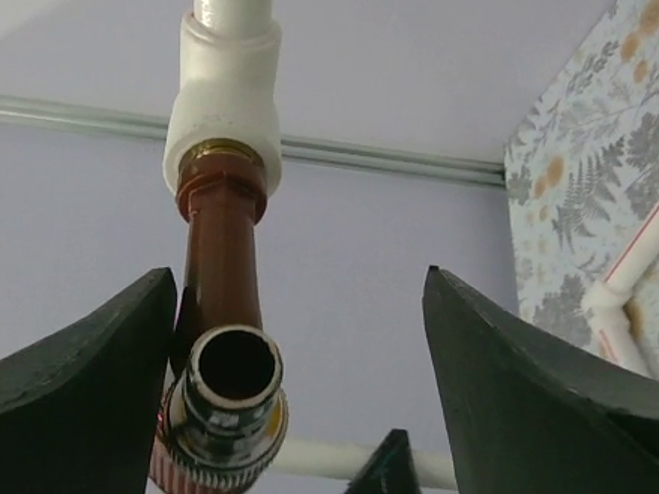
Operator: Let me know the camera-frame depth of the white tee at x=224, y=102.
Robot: approximately 7.2 in
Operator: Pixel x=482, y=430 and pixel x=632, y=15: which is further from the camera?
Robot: pixel x=632, y=15
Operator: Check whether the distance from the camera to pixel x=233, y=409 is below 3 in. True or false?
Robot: false
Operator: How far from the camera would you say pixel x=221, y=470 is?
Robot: approximately 5.1 in
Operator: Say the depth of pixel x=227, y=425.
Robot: approximately 4.9 in
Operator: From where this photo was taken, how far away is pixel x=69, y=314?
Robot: approximately 29.7 in
